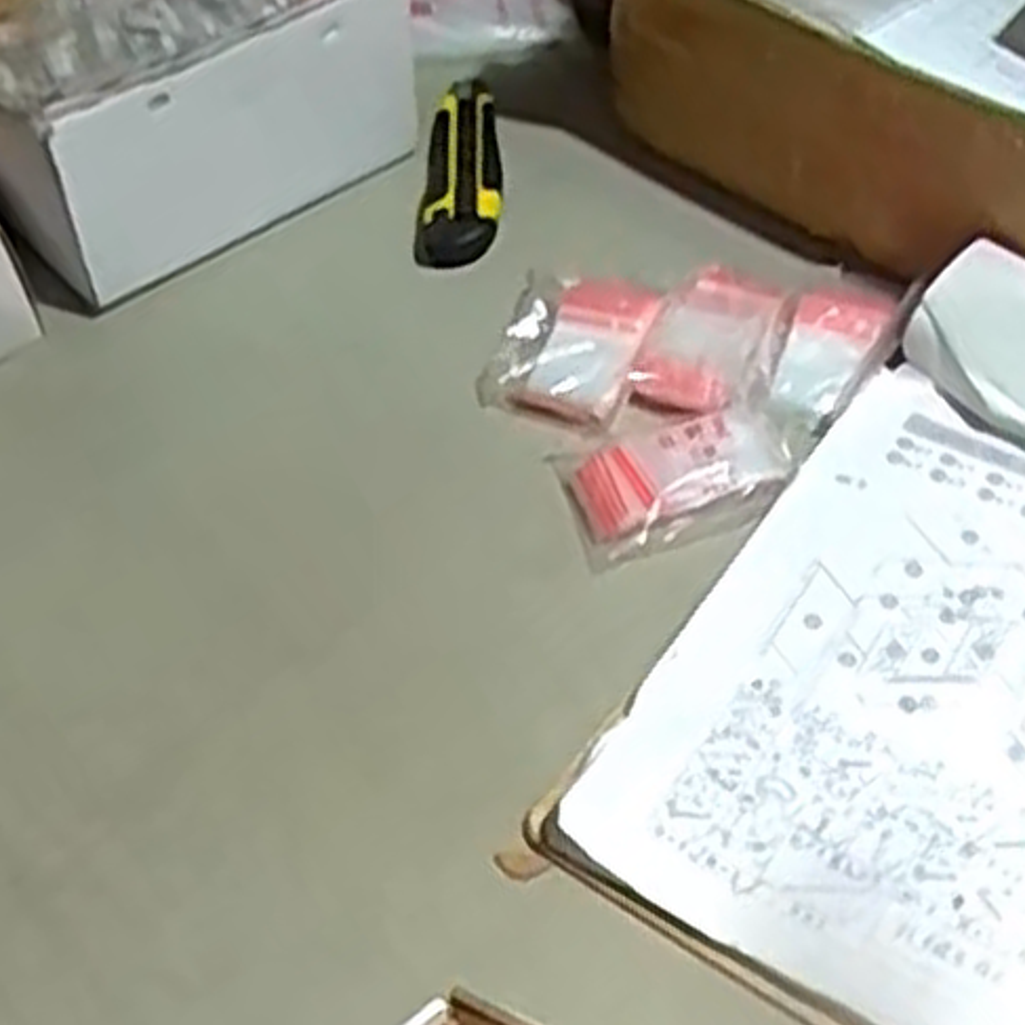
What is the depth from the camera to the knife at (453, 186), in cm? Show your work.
Edge pixels: (476, 78), (446, 271)
True size across the line of sight ≈ 10.2 cm
Size in pixels = √((476 - 446)² + (271 - 78)²) = 195 px
Focal length ≈ 1450 px
Depth = focal length × true size / size in pixels = 1450 × 10.2 / 195 = 75.8 cm
